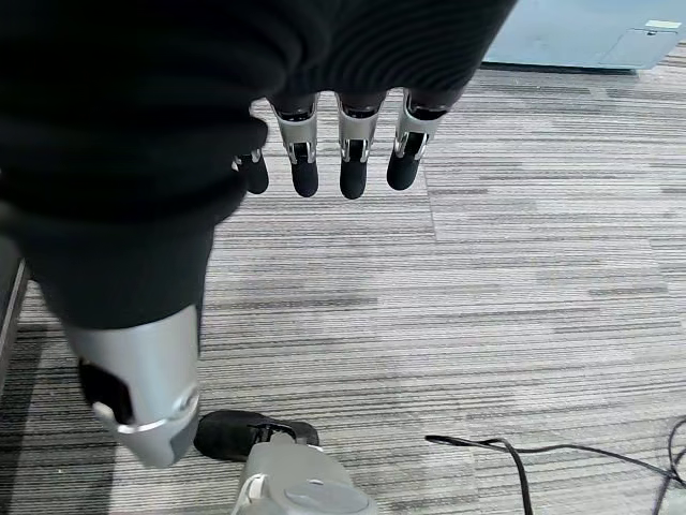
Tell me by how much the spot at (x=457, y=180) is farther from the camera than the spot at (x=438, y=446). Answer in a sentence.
Along the depth axis, the spot at (x=457, y=180) lies beyond the spot at (x=438, y=446) by 157 millimeters.
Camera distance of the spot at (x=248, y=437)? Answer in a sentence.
From where the picture was taken, the spot at (x=248, y=437) is about 492 millimeters away.
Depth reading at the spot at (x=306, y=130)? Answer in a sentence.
The z-distance from the camera to the spot at (x=306, y=130) is 144 millimeters.
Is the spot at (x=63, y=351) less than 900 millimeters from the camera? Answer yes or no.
Yes
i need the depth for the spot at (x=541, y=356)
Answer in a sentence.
The camera is separated from the spot at (x=541, y=356) by 617 millimeters.
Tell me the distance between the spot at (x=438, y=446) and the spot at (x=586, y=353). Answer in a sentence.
The vector from the spot at (x=438, y=446) to the spot at (x=586, y=353) has a length of 326 millimeters.
